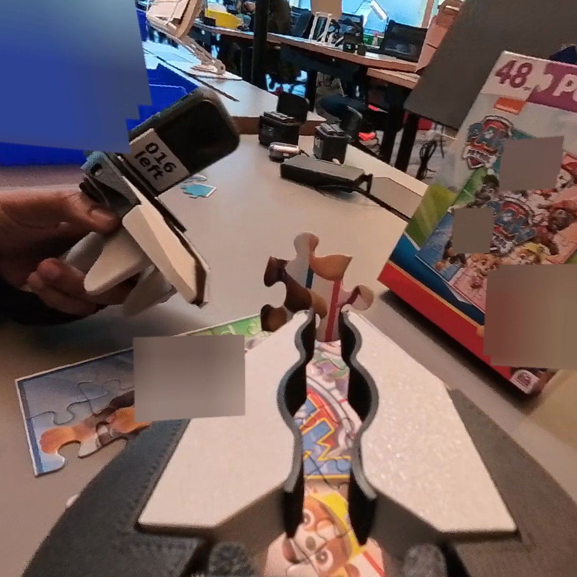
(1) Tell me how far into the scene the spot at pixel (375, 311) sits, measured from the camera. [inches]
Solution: Around 14.5 inches.
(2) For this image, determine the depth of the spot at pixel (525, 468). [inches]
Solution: Around 2.5 inches.
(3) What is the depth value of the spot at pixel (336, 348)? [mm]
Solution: Around 316 millimeters.
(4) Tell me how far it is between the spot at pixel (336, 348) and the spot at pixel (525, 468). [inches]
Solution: Around 9.9 inches.
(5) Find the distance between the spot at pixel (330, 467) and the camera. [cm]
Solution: Around 21.8 centimeters.
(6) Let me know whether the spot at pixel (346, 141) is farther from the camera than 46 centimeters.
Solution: Yes.
